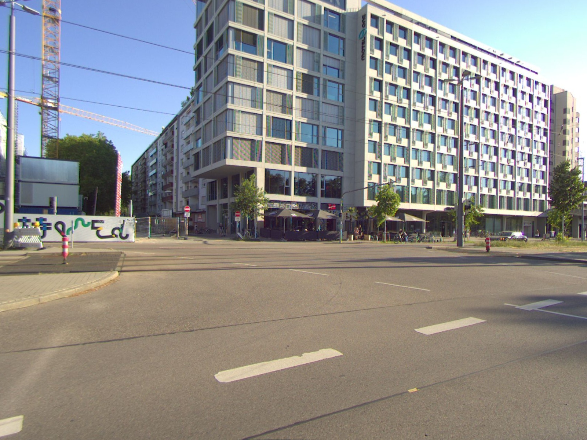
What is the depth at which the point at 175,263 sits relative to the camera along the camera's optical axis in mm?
11412

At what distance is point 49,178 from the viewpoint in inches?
1689

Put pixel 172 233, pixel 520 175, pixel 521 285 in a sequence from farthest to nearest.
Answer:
1. pixel 520 175
2. pixel 172 233
3. pixel 521 285

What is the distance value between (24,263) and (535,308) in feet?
42.5

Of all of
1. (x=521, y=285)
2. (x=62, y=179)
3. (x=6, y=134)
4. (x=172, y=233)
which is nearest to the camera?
(x=521, y=285)

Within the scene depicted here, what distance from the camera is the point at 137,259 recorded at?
40.4 ft

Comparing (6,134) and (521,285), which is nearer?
(521,285)

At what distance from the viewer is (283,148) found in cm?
4587

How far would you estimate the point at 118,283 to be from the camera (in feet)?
24.3

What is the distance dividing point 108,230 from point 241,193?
1458cm

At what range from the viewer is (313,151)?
48216 mm

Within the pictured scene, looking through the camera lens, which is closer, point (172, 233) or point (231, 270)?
point (231, 270)

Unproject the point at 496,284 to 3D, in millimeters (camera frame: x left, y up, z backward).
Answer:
(-4911, -1501, -8953)

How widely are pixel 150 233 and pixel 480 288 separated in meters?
33.8

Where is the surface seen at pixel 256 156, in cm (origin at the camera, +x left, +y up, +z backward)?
(451, 743, -4381)

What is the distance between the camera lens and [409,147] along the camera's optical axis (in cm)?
5484

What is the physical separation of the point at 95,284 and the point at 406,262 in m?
10.1

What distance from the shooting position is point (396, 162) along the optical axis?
53.7 metres

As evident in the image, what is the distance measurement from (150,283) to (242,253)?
25.2 ft

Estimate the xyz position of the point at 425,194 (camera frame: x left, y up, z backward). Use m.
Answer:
(-20.71, 3.86, -57.53)

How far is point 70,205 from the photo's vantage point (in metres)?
45.1

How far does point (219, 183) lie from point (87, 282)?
49453 millimetres

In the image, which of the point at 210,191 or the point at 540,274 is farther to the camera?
the point at 210,191
